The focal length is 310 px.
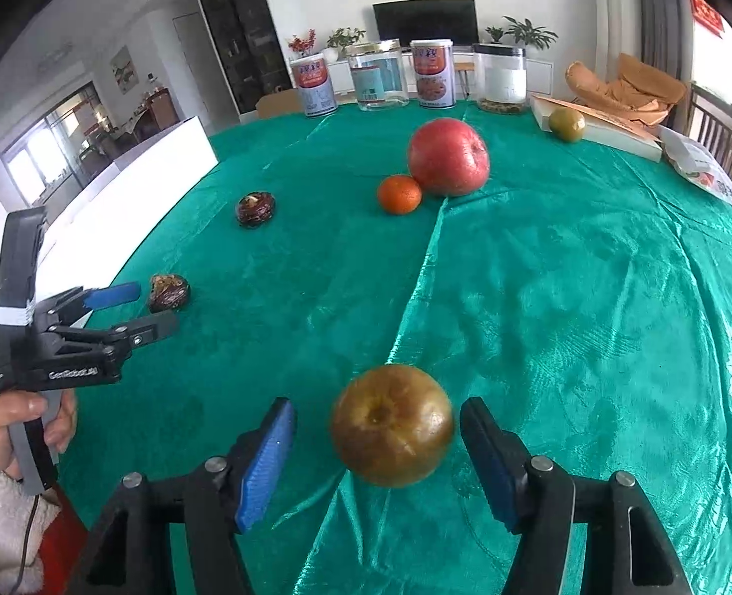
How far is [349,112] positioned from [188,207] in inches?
12.52

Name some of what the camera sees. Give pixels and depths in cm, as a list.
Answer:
- desk [596, 279]: 16.6 cm
- brownish pear [392, 424]: 9.5 cm

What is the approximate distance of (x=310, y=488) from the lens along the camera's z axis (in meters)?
0.123

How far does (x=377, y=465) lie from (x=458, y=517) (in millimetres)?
52

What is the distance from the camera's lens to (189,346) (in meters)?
0.196

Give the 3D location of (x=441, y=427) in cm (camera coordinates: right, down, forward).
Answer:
(2.6, 4.5, 9.7)

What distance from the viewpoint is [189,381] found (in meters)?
0.176

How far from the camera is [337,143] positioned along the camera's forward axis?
0.375m

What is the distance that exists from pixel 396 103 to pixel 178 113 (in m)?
4.346

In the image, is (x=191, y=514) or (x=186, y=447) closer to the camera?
(x=191, y=514)

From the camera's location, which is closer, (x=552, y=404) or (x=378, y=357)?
(x=552, y=404)

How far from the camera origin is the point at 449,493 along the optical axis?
0.365 ft

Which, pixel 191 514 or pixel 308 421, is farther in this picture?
pixel 308 421

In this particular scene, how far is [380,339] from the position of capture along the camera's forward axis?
170 mm

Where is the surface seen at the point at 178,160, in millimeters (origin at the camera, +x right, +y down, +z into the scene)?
(-288, -218, 379)

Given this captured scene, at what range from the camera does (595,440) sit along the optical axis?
0.351ft

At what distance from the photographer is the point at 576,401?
123 millimetres

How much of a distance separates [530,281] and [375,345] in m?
0.106
